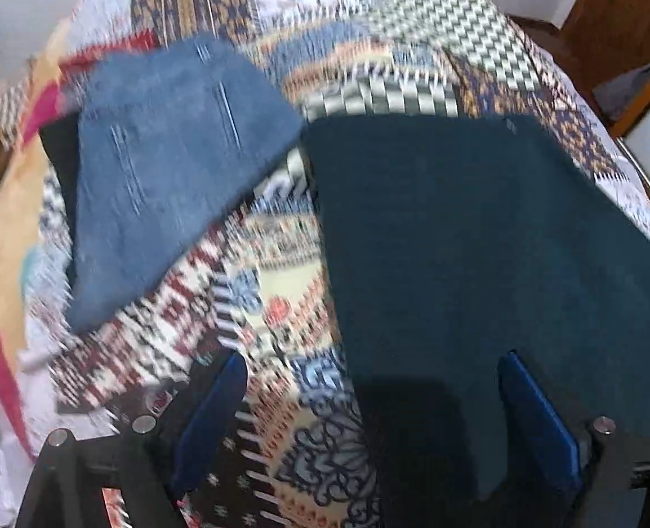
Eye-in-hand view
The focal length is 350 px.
[request] The surface at (201, 405) — depth, in centimeters? Say it as you would aloud.
[reply] Eight centimetres
[request] From this vantage point, how far off is the surface at (178, 262), in centimeters? Say it as you would aloud.
[reply] Twenty-four centimetres
[request] Checking: how far is the surface at (201, 405) from the surface at (178, 262), in centimeters? Say it as you would aloud.
[reply] Eighteen centimetres
[request] Is the distance from the camera to the surface at (395, 361) smaller than the distance from the camera to the surface at (320, 124)?
[reply] Yes
[request] Is the surface at (493, 0) farther from the camera than the surface at (384, 170)?
[reply] Yes
[request] 9.7 centimetres — is the surface at (560, 269) closer than that to the camera?
[reply] No
